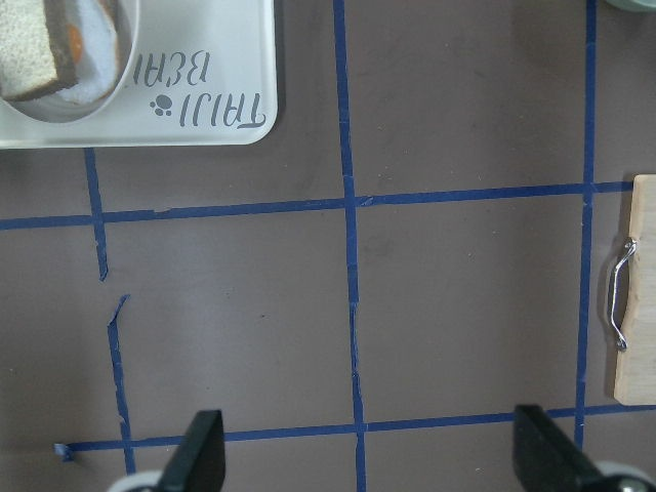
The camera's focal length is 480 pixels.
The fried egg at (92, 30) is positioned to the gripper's left.
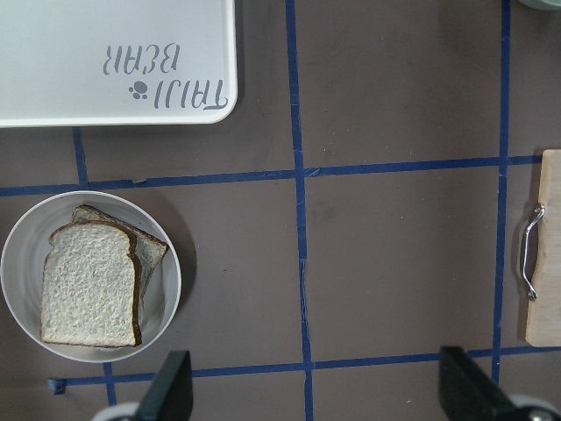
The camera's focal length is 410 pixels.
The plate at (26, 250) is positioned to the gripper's left.
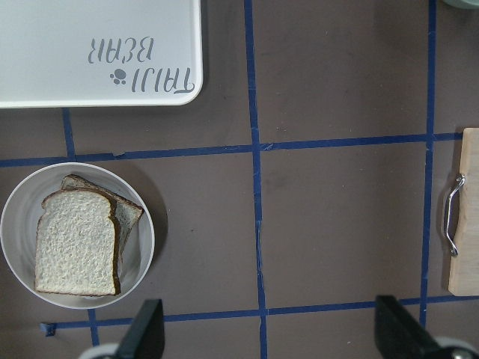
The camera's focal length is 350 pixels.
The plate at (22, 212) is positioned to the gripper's left.
